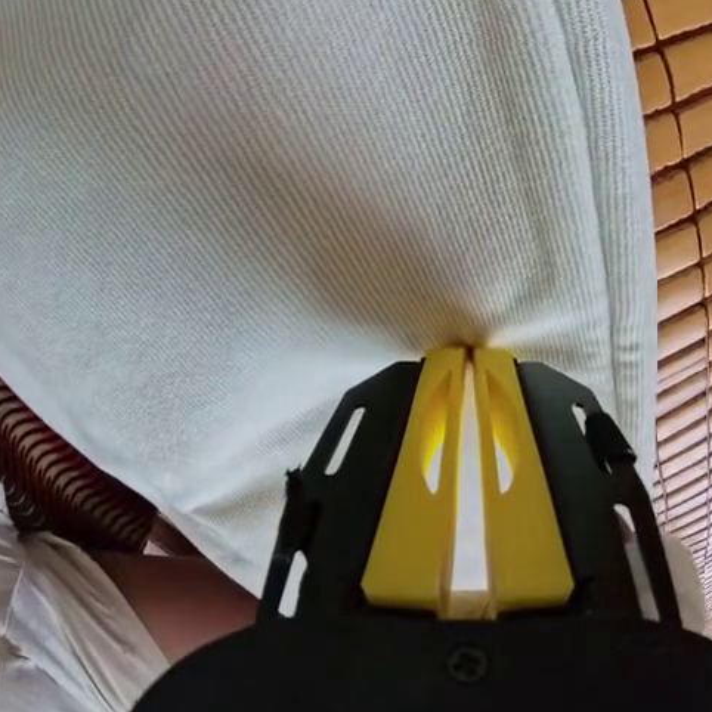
the spot at pixel (393, 696) distance from viewpoint: 1.7 inches
dist the spot at pixel (347, 693) to the spot at pixel (414, 687): 0.3 inches
the spot at pixel (347, 693) distance from lens: 1.7 inches
the spot at pixel (250, 658) depth (from camera): 2.0 inches
